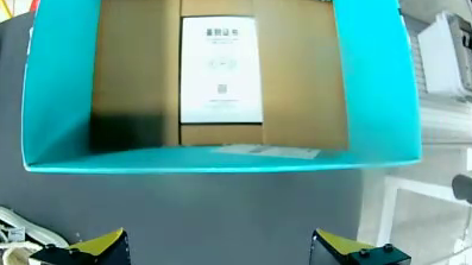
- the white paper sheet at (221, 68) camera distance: 34.9 cm.
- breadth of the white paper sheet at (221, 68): 11.3 cm.
